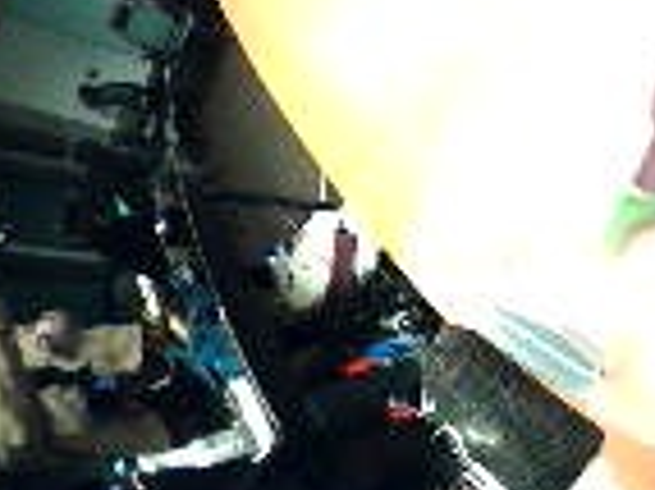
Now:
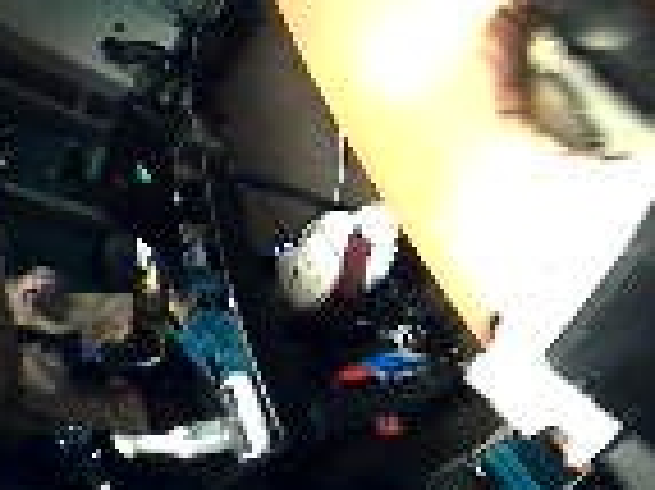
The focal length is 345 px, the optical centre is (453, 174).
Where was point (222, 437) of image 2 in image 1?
[236, 443]
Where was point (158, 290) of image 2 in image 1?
[159, 315]
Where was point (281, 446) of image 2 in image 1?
[280, 440]
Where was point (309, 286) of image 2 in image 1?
[305, 288]
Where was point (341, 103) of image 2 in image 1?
[293, 107]
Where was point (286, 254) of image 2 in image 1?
[279, 261]
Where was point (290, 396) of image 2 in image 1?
[287, 393]
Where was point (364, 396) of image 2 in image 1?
[369, 384]
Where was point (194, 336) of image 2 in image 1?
[196, 352]
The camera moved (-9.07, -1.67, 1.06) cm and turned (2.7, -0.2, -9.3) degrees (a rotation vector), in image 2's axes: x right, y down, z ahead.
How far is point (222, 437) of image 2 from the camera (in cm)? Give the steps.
Match in image 1: (236, 443)
Lens distortion: too large to triangulate
Estimated depth ≈ 53.6 cm
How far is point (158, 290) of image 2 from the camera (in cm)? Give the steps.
Match in image 1: (159, 315)
Lens distortion: too large to triangulate
Estimated depth ≈ 70.2 cm
